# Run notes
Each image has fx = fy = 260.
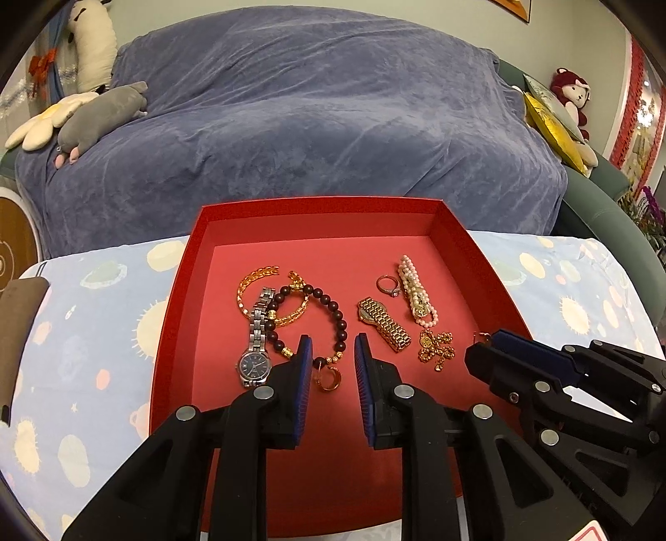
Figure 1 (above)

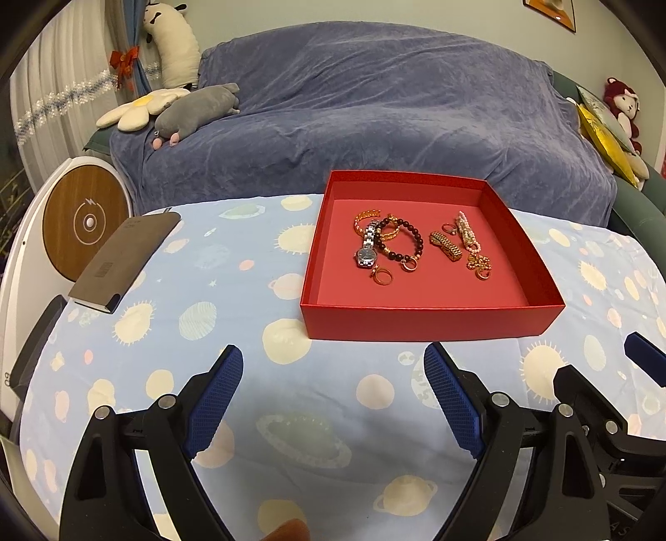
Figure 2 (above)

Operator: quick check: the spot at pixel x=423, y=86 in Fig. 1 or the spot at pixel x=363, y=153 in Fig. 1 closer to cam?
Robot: The spot at pixel x=363, y=153 in Fig. 1 sits closer.
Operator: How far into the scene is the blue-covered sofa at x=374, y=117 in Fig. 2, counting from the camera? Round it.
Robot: Around 29in.
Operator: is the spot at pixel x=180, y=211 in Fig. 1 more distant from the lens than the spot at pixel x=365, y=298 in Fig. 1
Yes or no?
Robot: yes
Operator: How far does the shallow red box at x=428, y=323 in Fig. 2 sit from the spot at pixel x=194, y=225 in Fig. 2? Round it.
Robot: My estimate is 14in.
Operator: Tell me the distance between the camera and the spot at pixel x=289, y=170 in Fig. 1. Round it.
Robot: 24in or so.
